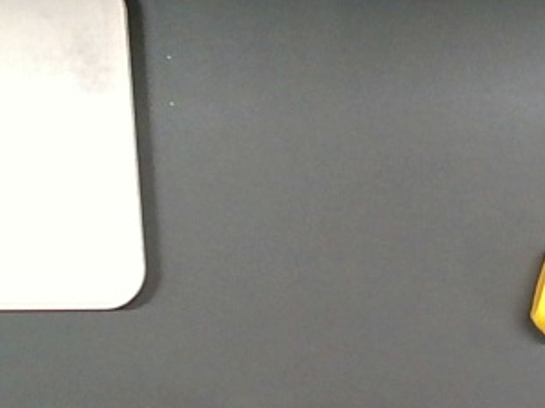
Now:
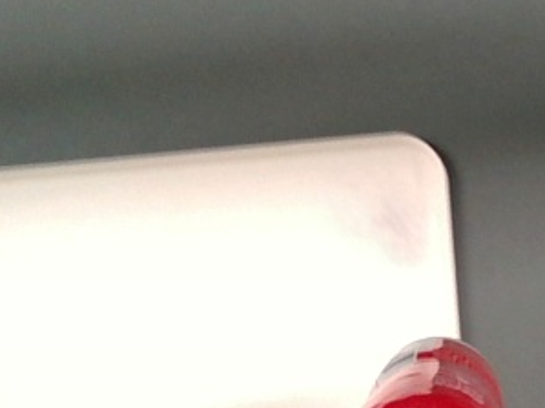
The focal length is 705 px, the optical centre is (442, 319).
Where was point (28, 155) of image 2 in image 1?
out of view
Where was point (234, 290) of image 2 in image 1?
out of view
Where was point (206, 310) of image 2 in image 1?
out of view
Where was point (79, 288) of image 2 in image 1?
out of view
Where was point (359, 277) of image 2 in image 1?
[52, 101]
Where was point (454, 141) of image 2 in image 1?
out of view
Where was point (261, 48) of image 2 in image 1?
out of view
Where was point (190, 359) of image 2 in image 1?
out of view
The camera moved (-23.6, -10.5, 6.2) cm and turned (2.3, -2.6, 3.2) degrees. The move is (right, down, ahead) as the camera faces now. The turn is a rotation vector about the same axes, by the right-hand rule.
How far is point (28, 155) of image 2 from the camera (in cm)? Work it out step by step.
Match in image 1: out of view, so can't triangulate
Depth by eye ≈ 52.0 cm
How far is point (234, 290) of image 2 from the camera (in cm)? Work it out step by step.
Match in image 1: out of view, so can't triangulate
Depth by eye ≈ 52.3 cm
